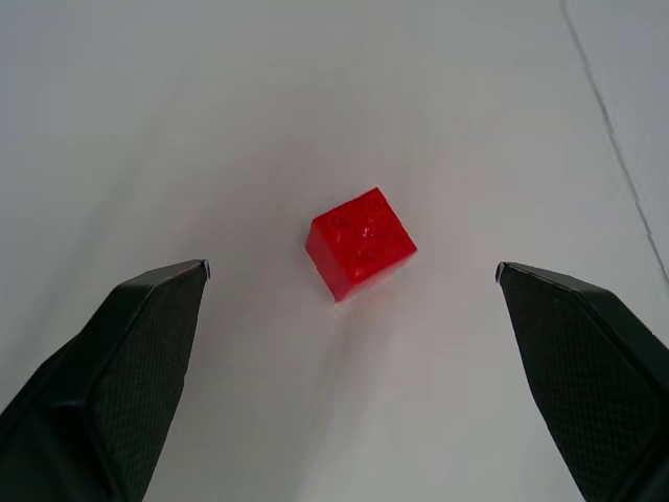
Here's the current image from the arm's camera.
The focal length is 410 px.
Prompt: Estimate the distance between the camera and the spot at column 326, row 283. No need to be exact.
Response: About 19 cm.

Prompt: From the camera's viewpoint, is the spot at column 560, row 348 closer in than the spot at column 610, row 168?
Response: Yes

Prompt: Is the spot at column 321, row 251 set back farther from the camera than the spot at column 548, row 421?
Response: Yes

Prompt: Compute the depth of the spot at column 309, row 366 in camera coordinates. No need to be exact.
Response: The depth is 18 cm.

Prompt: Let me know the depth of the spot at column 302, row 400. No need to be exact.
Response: Depth: 17 cm.

